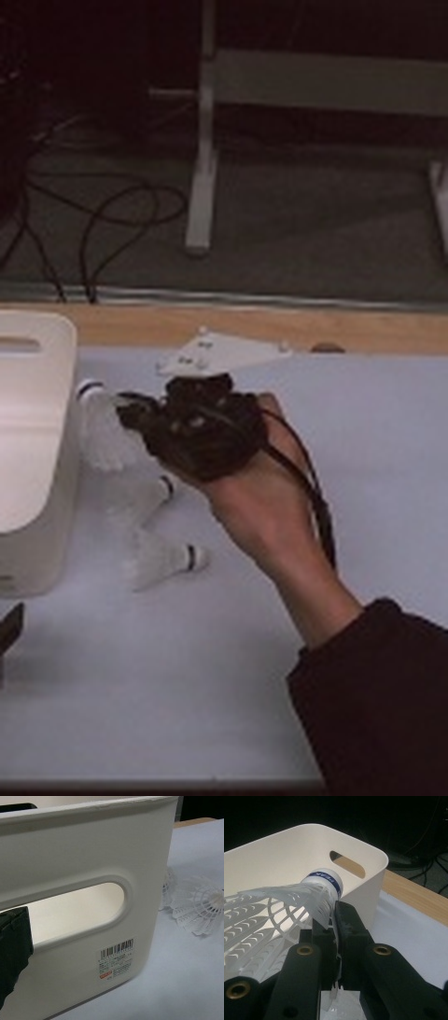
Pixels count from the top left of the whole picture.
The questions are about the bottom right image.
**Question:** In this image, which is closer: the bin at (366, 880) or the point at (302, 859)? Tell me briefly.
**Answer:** It looks like the bin at (366, 880) is nearer.

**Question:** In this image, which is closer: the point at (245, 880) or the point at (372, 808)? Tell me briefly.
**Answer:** It looks like the point at (245, 880) is nearer.

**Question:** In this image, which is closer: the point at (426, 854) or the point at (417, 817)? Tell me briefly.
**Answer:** It looks like the point at (417, 817) is nearer.

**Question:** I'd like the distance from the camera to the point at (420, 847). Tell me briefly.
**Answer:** Its depth is about 1.47 m.

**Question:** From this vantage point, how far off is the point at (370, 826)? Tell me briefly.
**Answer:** 1.43 m or so.

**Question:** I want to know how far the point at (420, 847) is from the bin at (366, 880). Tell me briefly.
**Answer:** Around 1.40 m, point to point.

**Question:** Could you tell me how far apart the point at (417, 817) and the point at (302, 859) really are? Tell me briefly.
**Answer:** Straight line: 1.19 m.

